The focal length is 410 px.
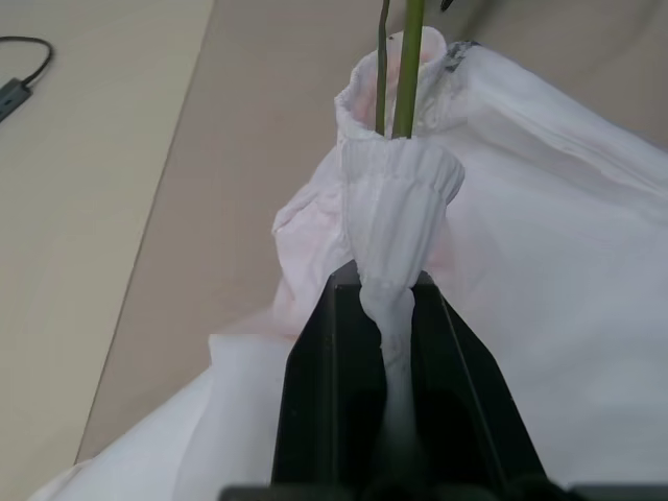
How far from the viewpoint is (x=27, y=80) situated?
419 mm

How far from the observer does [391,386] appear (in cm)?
6.5

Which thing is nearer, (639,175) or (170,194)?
(639,175)

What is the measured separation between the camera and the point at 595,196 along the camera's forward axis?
20.0cm

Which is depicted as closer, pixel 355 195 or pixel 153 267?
pixel 355 195

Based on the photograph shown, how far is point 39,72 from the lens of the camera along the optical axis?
426mm

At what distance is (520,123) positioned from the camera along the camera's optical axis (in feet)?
0.67

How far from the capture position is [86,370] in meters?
0.25

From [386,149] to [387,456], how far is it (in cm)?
4.9

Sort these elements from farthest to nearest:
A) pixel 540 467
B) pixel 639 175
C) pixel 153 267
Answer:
pixel 153 267 → pixel 639 175 → pixel 540 467

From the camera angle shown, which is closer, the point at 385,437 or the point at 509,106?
the point at 385,437

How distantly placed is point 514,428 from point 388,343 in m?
0.02

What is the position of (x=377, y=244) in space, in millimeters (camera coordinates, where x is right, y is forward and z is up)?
(7, 68, 1)

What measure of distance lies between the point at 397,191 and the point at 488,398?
1.36 inches

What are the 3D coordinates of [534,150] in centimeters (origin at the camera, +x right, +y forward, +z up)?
(10.1, 20.7, 5.2)

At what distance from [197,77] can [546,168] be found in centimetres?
29.4

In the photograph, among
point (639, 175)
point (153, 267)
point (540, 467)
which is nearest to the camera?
point (540, 467)

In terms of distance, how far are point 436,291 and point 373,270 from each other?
12mm

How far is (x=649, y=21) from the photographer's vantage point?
0.26 m

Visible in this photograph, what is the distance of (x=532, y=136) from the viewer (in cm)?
20.3

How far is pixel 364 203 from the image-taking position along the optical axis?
0.07 meters

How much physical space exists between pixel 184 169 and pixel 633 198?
0.930ft

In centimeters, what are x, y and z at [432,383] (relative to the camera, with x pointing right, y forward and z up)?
(1.4, 6.0, -1.9)
